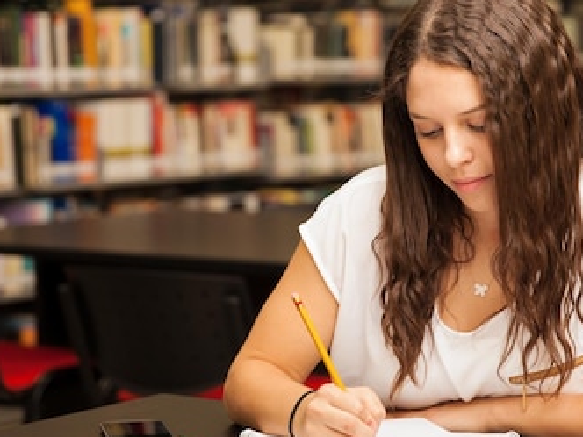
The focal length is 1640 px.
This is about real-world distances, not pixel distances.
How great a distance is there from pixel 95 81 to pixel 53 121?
0.26 metres

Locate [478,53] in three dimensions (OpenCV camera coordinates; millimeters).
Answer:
(210, -185, 1838)

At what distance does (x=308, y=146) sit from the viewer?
690 centimetres

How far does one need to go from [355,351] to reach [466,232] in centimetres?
21

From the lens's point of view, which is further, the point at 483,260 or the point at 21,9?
the point at 21,9

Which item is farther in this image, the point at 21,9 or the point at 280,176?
the point at 280,176

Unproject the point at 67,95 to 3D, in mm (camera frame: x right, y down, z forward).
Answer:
(-810, -445, 5985)

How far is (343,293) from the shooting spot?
81.8 inches

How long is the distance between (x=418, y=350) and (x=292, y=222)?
233cm

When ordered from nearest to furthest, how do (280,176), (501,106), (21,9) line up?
(501,106), (21,9), (280,176)

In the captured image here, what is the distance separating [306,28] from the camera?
6.80 meters

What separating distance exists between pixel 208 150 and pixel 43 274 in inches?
89.5

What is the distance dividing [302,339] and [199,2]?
185 inches

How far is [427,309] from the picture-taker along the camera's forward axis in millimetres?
2007

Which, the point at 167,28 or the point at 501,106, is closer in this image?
the point at 501,106

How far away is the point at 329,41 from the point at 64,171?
1513mm

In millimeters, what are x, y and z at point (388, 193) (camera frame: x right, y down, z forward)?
(121, -30, 2027)

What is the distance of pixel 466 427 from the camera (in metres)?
1.87

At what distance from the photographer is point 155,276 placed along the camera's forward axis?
3381mm

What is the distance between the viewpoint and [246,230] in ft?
13.4

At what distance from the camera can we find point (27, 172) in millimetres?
5725

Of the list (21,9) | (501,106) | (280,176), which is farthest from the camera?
(280,176)

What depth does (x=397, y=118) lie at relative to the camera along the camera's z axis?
1972 millimetres
